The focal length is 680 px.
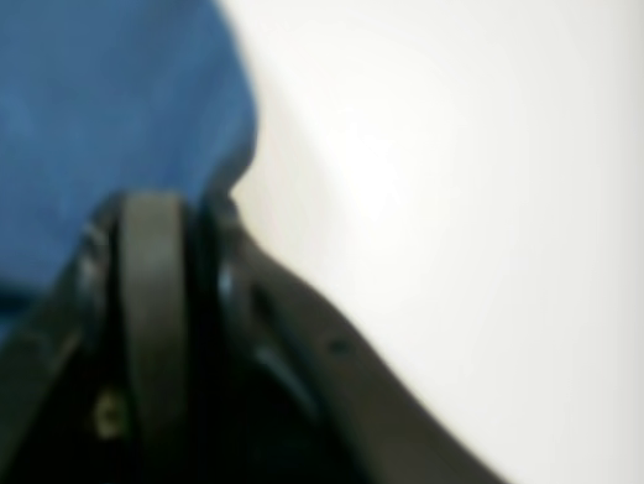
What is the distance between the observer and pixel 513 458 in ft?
0.447

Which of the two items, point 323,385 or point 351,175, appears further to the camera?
point 351,175

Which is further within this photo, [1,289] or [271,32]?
[271,32]

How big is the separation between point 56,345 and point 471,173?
0.100m

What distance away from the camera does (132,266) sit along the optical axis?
9.4cm

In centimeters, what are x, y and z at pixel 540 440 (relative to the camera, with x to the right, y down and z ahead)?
(4.1, 3.9, 13.9)

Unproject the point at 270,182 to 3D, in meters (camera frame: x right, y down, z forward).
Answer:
(-0.011, -0.012, 0.138)

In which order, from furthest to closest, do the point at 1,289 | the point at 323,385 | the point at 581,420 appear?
1. the point at 581,420
2. the point at 1,289
3. the point at 323,385

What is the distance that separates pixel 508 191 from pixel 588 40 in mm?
43

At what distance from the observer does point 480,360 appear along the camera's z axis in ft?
0.460

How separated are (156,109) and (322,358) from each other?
0.068 meters

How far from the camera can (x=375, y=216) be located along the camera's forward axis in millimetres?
142

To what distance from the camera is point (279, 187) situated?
0.453 feet

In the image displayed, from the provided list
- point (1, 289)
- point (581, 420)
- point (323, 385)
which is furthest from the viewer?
point (581, 420)

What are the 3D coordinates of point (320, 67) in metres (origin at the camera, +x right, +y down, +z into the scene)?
(-0.001, -0.036, 0.148)

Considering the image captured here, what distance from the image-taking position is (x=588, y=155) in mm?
161

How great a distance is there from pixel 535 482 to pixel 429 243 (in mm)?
50

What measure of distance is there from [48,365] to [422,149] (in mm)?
97

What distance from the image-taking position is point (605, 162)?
0.162 metres

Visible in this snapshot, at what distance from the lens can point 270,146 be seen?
0.458 feet

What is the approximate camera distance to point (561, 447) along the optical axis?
14.0 centimetres
